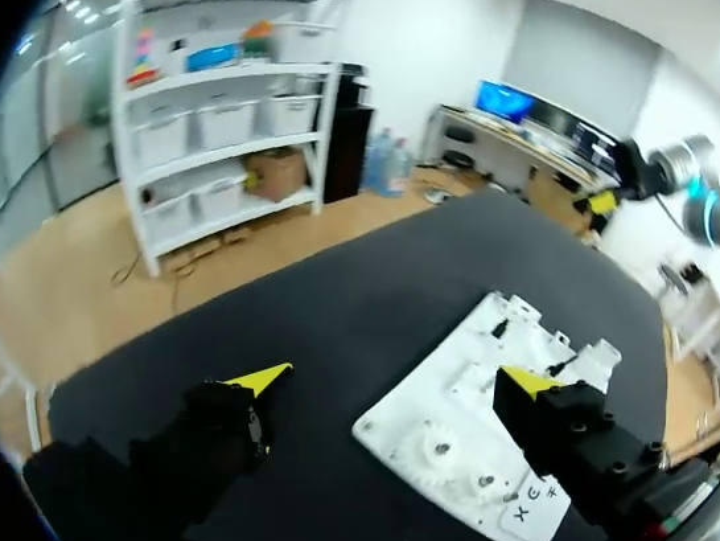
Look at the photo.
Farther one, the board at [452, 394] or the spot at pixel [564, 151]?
the spot at pixel [564, 151]
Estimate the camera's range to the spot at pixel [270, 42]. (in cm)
100.7cm
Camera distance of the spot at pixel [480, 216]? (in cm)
61.2cm
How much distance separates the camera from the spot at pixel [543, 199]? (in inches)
57.3in
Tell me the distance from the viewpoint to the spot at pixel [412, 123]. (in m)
2.299m
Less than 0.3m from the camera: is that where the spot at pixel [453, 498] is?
yes
